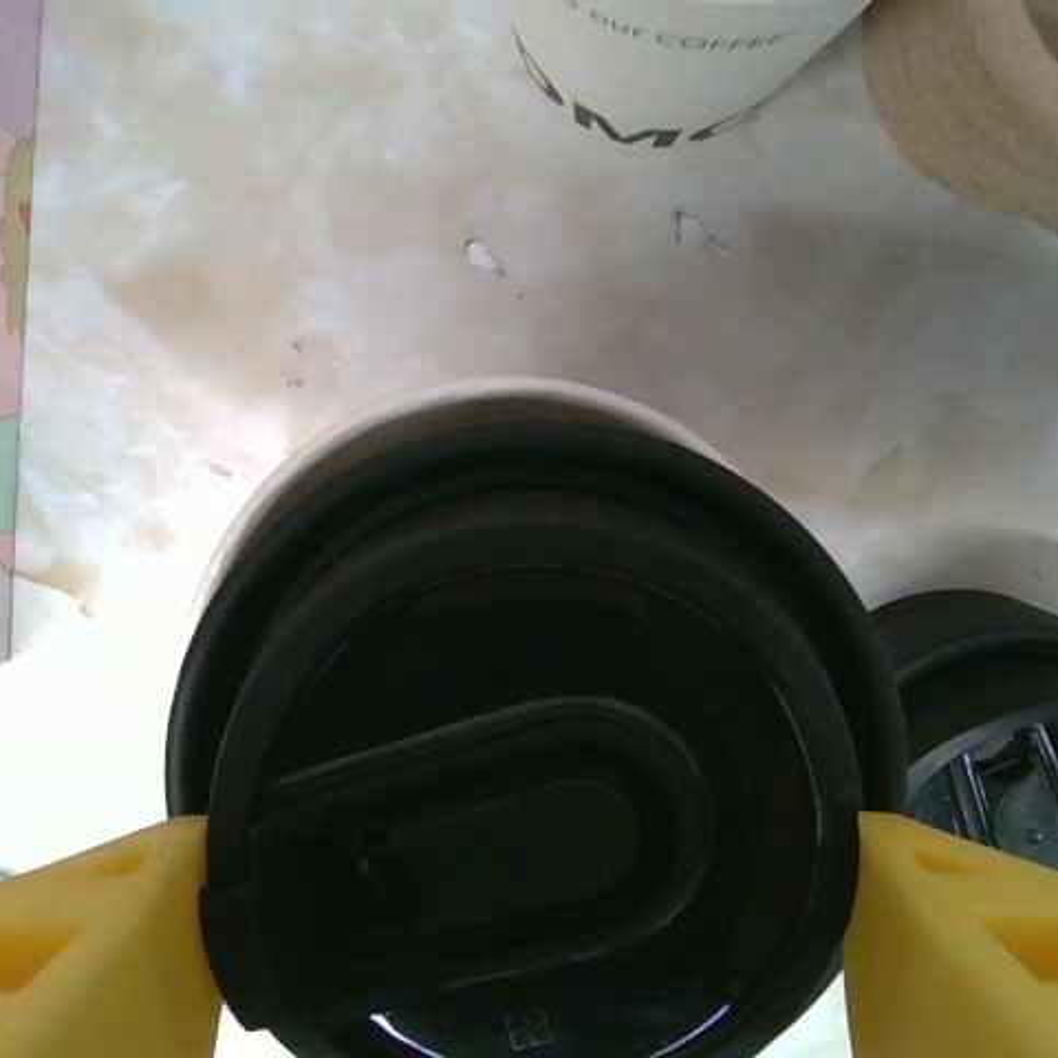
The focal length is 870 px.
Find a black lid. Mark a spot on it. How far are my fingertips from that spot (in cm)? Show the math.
Where the fingertips would meet: pixel (533, 865), depth ≈ 9.3 cm
Black lid: pixel (554, 748), depth ≈ 8.7 cm
Forward = object depth - fingertip depth = 8.7 - 9.3 = -0.6 cm
Right of the fingertips ≈ 0.2 cm
Down from the fingertips ≈ -1.4 cm
Total distance = √(forward² + right² + down²) = √((-0.6)² + 0.2² + (-1.4)²) = 1.5 cm
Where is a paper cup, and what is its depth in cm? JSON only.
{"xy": [655, 76], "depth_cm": 14.2}
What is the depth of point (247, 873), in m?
0.085
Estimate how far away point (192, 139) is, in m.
0.210
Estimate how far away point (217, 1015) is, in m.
0.091
